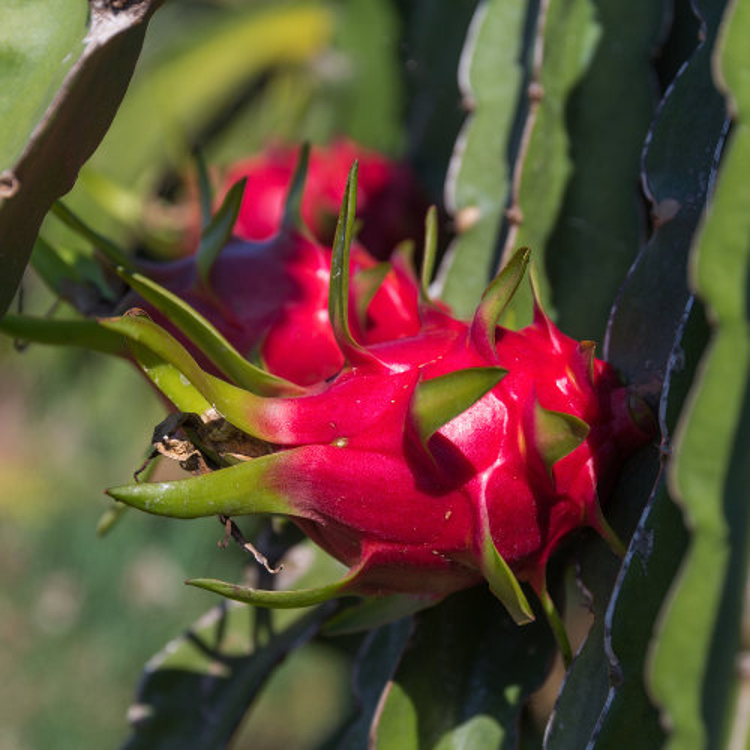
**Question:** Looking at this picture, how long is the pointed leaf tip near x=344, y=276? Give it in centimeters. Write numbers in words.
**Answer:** Six centimetres.

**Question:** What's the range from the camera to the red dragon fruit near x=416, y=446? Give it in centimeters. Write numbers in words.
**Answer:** Thirty-two centimetres.

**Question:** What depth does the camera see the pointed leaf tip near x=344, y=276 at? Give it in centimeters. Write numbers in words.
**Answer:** Thirty-three centimetres.

